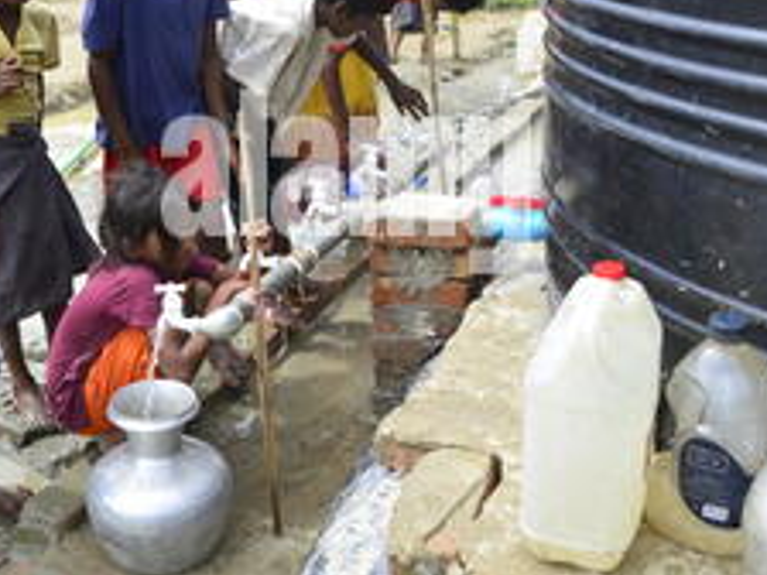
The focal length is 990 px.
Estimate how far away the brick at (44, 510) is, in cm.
260.7
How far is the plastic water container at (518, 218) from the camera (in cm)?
334.4
